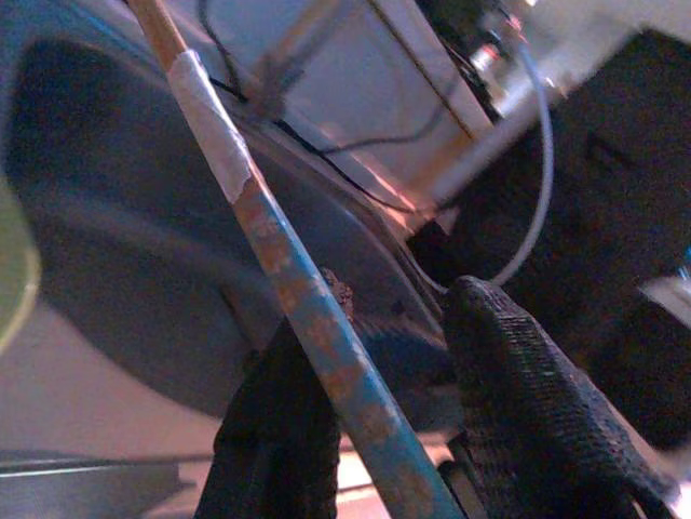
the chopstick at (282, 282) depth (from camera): 70 millimetres
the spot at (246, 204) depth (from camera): 75 millimetres
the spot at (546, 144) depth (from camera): 456 millimetres
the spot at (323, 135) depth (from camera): 646 millimetres
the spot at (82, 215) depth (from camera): 449 millimetres
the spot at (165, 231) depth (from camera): 521 millimetres
